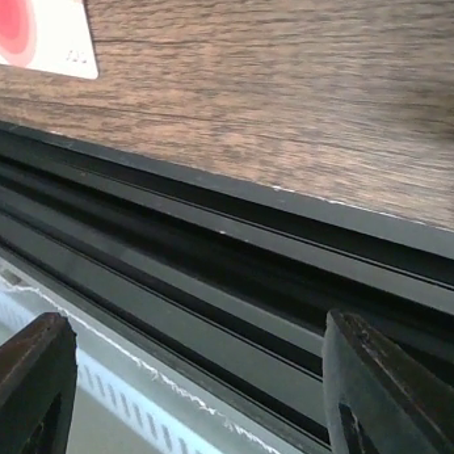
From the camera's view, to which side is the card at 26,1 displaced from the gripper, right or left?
left
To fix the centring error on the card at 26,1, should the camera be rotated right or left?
left
